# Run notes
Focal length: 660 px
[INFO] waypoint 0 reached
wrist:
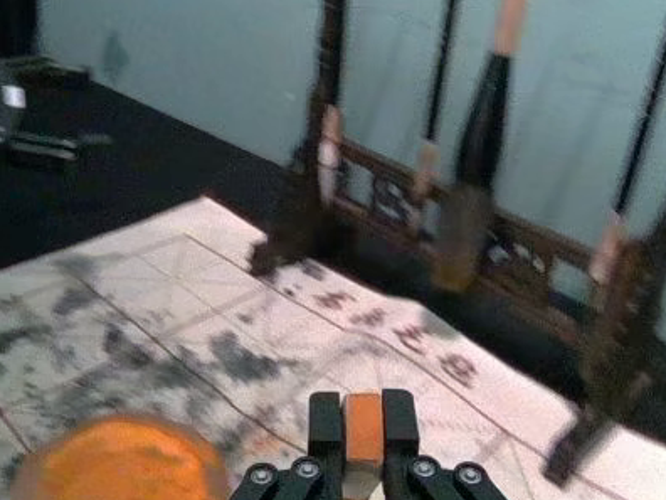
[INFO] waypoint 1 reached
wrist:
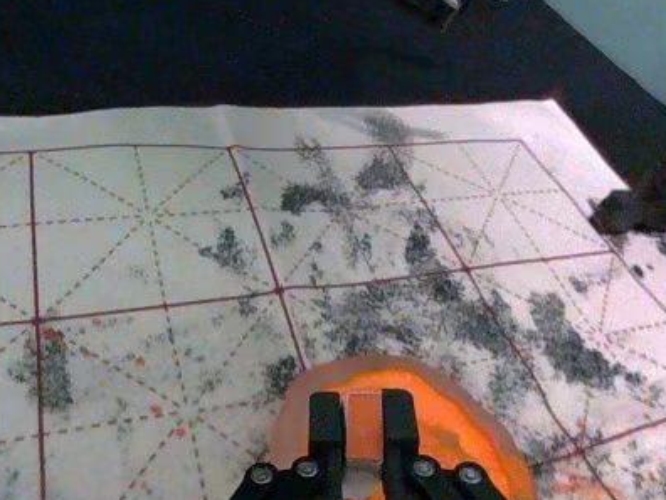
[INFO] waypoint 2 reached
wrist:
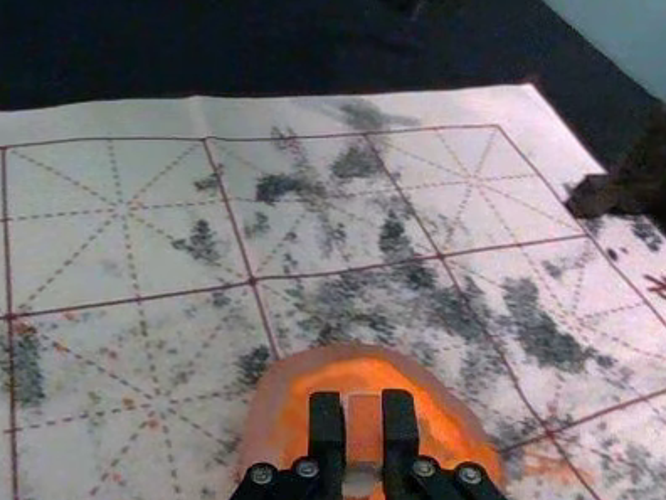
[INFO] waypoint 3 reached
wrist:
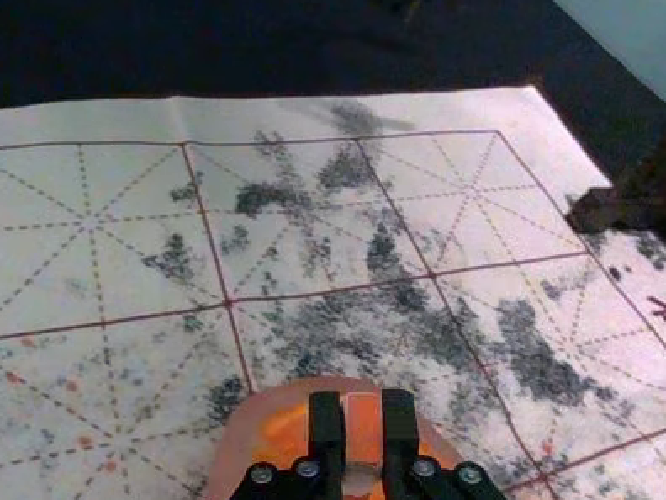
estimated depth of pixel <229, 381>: 10.0 in
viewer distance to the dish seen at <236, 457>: 8.8 in
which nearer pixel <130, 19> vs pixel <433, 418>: pixel <433, 418>
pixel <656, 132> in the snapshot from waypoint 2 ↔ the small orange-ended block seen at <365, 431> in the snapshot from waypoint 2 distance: 10.9 in
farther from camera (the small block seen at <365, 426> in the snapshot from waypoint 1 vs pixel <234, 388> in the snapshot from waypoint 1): pixel <234, 388> in the snapshot from waypoint 1
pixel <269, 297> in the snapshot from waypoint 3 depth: 11.2 in
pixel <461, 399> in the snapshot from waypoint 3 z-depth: 10.7 in
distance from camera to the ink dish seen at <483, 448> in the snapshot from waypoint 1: 9.6 in
